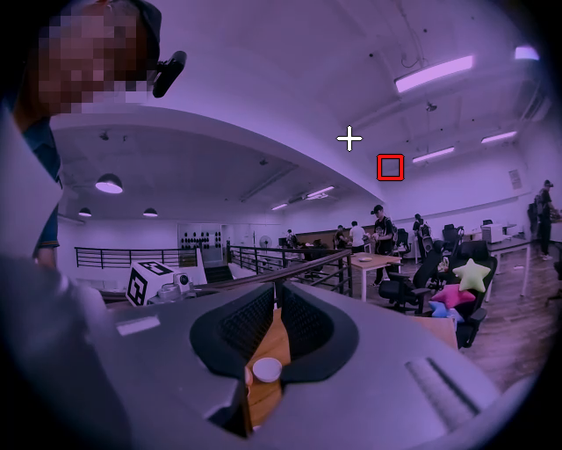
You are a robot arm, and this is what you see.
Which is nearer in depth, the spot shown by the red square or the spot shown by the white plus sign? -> The spot shown by the white plus sign.
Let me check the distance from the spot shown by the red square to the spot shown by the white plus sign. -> About 2.62 metres.
